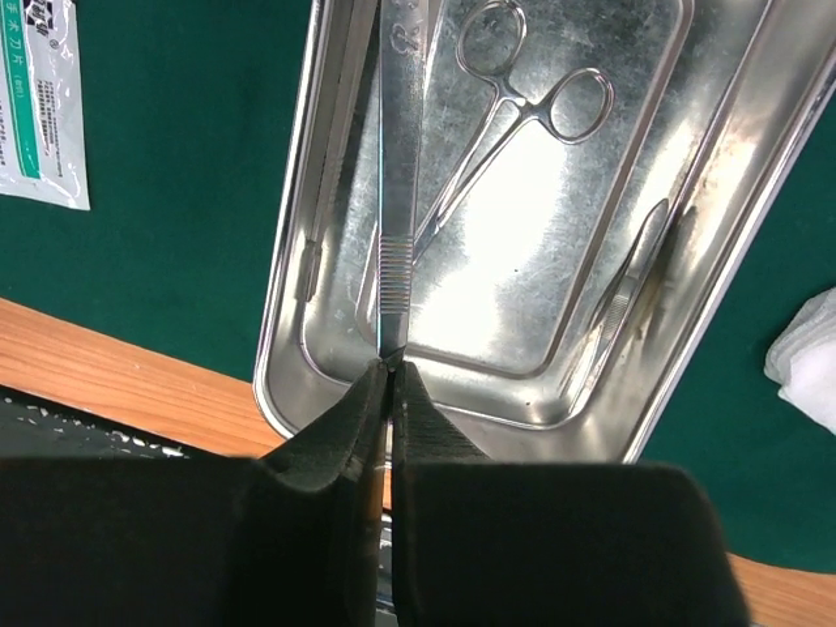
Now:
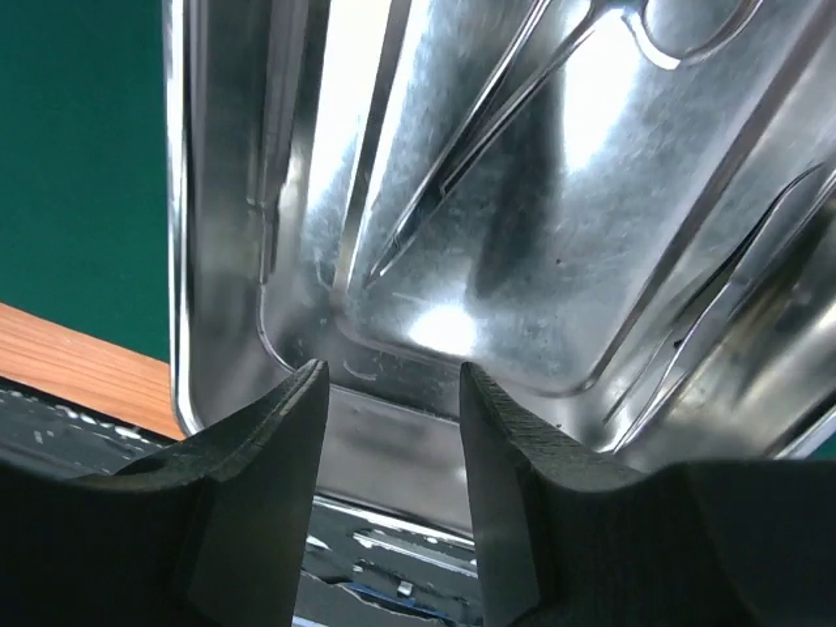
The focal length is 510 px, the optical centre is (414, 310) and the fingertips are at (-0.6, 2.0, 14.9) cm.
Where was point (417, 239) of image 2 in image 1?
[421, 260]
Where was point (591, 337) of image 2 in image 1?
[543, 326]
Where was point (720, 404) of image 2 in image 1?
[632, 369]
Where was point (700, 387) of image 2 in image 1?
[620, 359]
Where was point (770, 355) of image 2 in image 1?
[659, 326]
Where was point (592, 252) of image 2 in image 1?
[537, 263]
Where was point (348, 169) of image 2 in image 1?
[372, 215]
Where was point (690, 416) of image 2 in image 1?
[618, 381]
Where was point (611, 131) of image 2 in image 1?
[540, 184]
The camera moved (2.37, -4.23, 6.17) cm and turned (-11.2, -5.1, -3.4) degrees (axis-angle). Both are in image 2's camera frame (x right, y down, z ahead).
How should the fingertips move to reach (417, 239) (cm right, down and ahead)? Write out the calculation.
In image 1: (421, 260)
Lens distortion: small
Without the rotation = (421, 260) rotated by (11.2, 5.1, 3.4) degrees = (474, 157)
Parallax in y = 157 - 239 = -82 px
Pixels from centre = 157 - 310 = -153 px
Depth = (focal length * move down - pixels from centre * move ahead) / parallax = (510 * (-4.23) - (-153) * 6.17) / (-82) = (-2157.3 - (-944.01)) / (-82) = -1213.29 / (-82) = 14.8 cm
Right of the camera = (x - centre x) * depth / focal length = (417 - 414) * 14.8 / 510 = 0.1 cm
Down from the camera = (y - centre y) * depth / focal length = (239 - 310) * 14.8 / 510 = -2.1 cm
From the fingertips = (right, down, depth) - fingertips = (0.1, -2.1, 14.8) - (-0.6, 2.0, 14.9) = (0.7, -4.1, -0.1) cm
Would closing now pinch that exact spot? no
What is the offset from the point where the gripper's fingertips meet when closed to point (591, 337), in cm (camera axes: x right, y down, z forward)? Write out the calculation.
In image 1: (543, 326)
Lens distortion: small
Without the rotation = (543, 326) rotated by (11.2, 5.1, 3.4) degrees = (596, 234)
Parallax in y = 234 - 337 = -103 px
Pixels from centre = 234 - 310 = -76 px
Depth = (focal length * move down - pixels from centre * move ahead) / parallax = (510 * (-4.23) - (-76) * 6.17) / (-103) = (-2157.3 - (-468.92)) / (-103) = -1688.38 / (-103) = 16.4 cm
Right of the camera = (x - centre x) * depth / focal length = (591 - 414) * 16.4 / 510 = 5.7 cm
Down from the camera = (y - centre y) * depth / focal length = (337 - 310) * 16.4 / 510 = 0.9 cm
From the fingertips = (right, down, depth) - fingertips = (5.7, 0.9, 16.4) - (-0.6, 2.0, 14.9) = (6.3, -1.1, 1.5) cm
Would closing now pinch that exact spot? no
